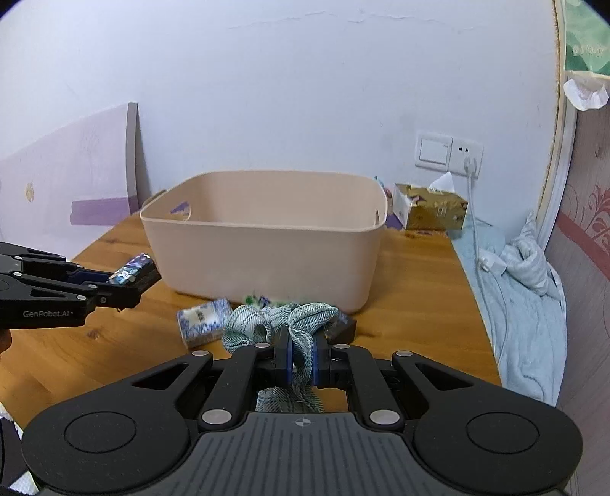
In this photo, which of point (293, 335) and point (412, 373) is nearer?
point (412, 373)

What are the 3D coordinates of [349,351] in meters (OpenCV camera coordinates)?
(0.016, 0.029, 0.096)

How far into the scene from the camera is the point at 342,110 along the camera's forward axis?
0.591 metres

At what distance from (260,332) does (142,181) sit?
0.892m

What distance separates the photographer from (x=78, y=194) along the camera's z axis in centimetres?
75.5

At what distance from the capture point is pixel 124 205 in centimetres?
72.9

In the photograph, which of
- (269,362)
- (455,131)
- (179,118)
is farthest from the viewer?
(179,118)

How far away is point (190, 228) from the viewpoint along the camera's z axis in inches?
11.07

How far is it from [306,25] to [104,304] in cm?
68.2

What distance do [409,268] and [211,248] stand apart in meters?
0.290

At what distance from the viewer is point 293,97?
592 millimetres

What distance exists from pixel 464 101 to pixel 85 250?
3.001 feet

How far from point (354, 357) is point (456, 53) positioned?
71.4cm

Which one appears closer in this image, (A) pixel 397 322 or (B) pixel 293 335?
(B) pixel 293 335

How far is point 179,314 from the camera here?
11.97 inches

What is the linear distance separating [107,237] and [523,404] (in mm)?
692

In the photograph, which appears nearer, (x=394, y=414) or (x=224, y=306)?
(x=394, y=414)

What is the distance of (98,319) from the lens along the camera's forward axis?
319mm

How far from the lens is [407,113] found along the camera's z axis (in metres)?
0.560

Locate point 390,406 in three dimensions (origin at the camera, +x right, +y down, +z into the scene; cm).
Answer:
(2.1, 3.3, 6.1)

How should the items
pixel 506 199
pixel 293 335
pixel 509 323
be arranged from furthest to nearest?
pixel 506 199 → pixel 509 323 → pixel 293 335

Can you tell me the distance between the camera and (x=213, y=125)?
0.664 m

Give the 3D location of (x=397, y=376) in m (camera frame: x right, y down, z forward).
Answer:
(0.030, 0.034, 0.083)
